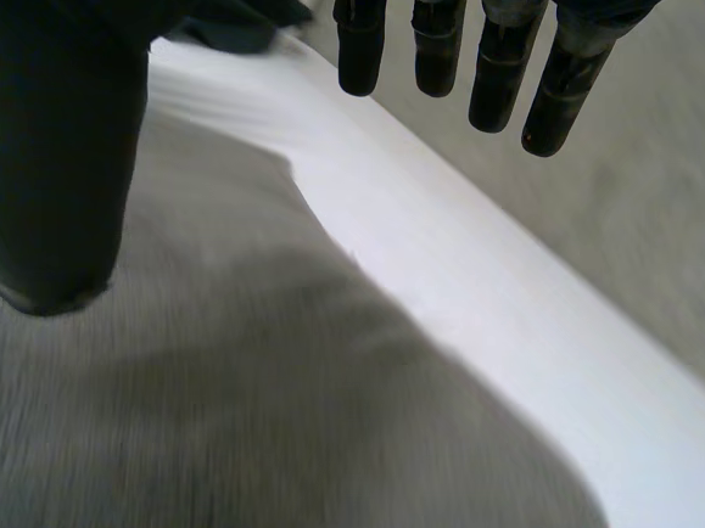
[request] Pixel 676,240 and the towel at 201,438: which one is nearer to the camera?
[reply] the towel at 201,438
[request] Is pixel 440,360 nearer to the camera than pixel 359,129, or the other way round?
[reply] pixel 440,360
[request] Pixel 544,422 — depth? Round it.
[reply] 30 centimeters
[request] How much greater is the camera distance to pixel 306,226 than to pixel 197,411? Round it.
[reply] 15 centimeters
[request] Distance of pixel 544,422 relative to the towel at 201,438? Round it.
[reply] 22 centimeters
